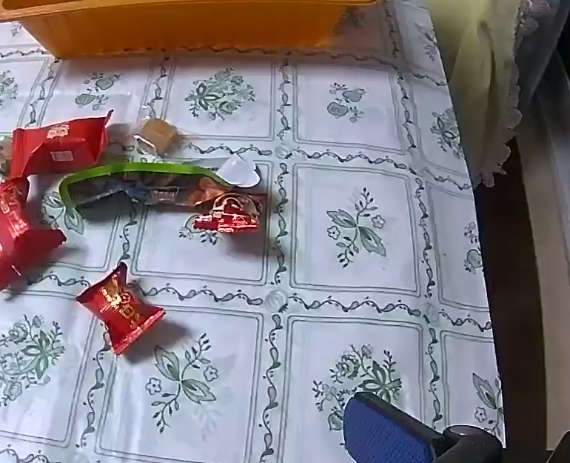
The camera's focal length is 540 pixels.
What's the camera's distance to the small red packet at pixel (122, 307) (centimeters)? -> Roughly 26.9 cm.
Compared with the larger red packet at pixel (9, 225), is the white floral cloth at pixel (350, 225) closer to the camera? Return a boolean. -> false
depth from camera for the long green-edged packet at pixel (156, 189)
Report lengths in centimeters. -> About 30.6 cm.
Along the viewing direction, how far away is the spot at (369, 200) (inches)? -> 13.2 in.
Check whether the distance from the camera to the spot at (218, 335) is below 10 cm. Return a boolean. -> false
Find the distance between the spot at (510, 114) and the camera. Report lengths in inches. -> It's roughly 43.0 in from the lens.
